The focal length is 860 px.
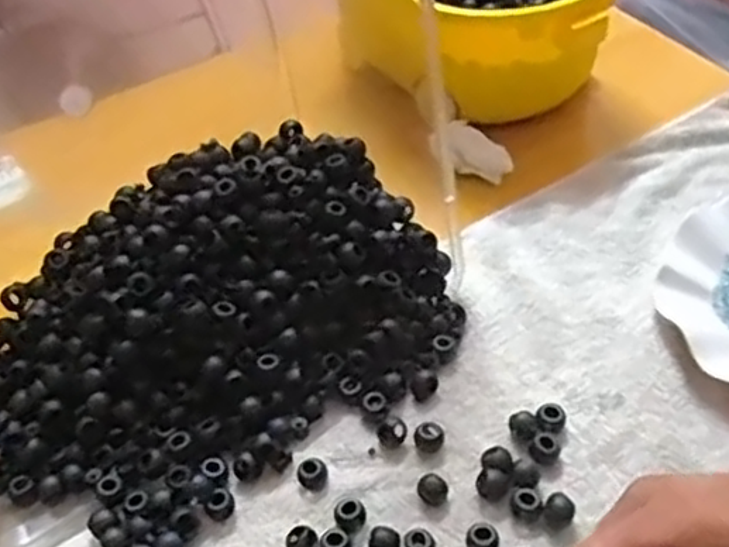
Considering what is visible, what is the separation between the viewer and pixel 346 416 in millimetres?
464

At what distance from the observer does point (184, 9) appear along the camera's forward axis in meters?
1.338

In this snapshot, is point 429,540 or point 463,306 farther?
point 463,306

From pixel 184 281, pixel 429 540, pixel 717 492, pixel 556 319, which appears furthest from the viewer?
pixel 556 319

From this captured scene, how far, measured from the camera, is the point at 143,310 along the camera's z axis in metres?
0.450

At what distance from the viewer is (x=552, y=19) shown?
562 millimetres

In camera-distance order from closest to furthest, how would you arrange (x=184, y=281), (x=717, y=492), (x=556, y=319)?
(x=717, y=492) < (x=184, y=281) < (x=556, y=319)

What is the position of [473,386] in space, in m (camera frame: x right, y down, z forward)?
(0.060, 0.063, 0.482)

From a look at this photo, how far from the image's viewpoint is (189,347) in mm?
454

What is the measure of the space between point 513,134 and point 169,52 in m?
0.823

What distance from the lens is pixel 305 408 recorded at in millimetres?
462

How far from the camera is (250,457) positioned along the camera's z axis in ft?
1.462

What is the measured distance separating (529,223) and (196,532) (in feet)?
0.939

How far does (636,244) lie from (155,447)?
0.316 meters

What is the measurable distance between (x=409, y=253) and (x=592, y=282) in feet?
0.391

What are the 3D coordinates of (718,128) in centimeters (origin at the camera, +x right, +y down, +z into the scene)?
(24.5, -10.0, 61.8)

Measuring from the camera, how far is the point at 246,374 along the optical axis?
1.507 feet

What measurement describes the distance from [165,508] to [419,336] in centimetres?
16.5

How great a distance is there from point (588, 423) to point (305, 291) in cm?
16.6

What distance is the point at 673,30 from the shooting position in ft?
4.368

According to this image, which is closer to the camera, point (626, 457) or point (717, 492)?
point (717, 492)

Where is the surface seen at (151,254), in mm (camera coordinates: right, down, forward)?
(-117, -10, 468)

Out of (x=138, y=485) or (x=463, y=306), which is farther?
(x=463, y=306)
